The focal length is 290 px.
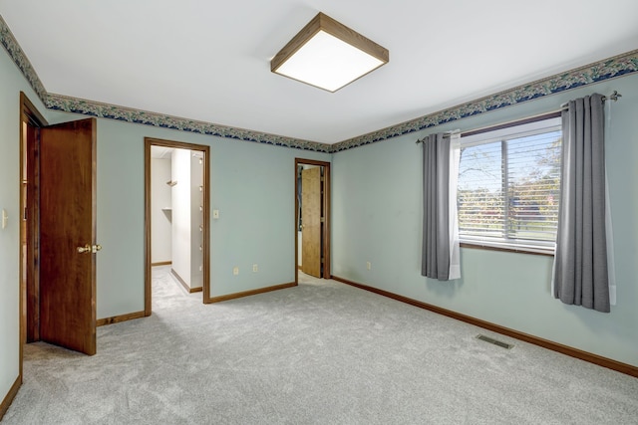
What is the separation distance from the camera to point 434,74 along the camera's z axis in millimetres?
2469

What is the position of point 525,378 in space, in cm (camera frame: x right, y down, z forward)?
(153, 123, 215)

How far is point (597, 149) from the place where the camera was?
2260 mm

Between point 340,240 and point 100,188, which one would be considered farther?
point 340,240

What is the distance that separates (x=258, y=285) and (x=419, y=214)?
8.21 ft

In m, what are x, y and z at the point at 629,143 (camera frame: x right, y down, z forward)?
(2.34, -0.52, 2.19)

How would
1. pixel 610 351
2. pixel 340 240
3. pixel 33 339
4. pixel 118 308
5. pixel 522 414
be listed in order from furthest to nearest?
pixel 340 240 → pixel 118 308 → pixel 33 339 → pixel 610 351 → pixel 522 414

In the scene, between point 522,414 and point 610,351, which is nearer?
point 522,414

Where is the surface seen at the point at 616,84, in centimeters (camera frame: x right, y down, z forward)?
(230, -99, 224)

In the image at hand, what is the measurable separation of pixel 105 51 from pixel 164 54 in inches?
16.2

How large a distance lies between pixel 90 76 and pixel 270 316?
9.52 ft

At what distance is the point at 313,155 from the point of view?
495 cm

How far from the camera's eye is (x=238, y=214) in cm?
413

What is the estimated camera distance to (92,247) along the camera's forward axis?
8.07 feet

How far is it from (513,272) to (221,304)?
134 inches

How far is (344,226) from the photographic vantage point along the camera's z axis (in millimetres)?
4910

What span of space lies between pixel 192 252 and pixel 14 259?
96.0 inches

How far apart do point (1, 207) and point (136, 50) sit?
4.37 ft

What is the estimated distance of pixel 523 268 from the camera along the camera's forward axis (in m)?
2.77

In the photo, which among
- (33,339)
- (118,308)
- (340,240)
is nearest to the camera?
(33,339)

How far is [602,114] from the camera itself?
7.43 ft

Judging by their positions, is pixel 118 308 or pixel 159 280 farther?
pixel 159 280

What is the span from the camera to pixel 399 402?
6.21 ft
